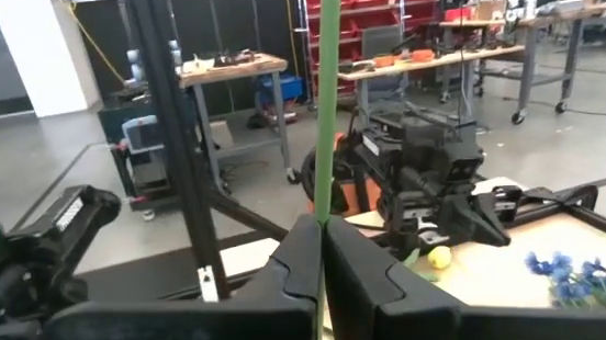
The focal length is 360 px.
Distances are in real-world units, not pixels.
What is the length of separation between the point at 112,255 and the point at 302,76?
9.362 ft

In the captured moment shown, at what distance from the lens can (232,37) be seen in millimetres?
3814

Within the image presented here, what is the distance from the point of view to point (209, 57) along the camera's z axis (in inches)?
108.54

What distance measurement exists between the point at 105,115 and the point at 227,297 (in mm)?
1905

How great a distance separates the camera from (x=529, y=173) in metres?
2.43

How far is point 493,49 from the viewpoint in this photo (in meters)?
3.07

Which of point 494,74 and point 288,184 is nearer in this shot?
point 288,184

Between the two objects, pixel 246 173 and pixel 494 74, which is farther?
pixel 494 74

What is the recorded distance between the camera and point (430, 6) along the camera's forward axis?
4038 mm

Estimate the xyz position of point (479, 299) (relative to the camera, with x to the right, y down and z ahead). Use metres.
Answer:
(0.278, 0.206, 0.571)

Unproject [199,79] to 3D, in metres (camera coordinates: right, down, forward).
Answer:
(-0.673, -0.586, 2.264)

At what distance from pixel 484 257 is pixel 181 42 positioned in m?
3.72

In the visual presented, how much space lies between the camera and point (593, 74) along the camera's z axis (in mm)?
4318

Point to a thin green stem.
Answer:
(324, 97)

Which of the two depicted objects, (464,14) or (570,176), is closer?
(570,176)

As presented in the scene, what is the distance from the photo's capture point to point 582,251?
64.4 centimetres

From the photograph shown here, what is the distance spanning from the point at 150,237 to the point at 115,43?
2.34 metres

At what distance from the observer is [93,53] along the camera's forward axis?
348.1cm
